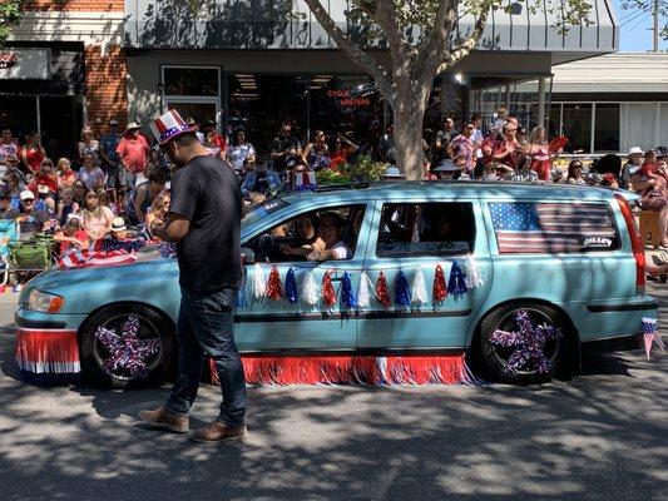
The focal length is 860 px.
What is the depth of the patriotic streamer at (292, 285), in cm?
610.9
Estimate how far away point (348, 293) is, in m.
6.164
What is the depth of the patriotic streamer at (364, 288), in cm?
616.0
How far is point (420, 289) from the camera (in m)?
6.219
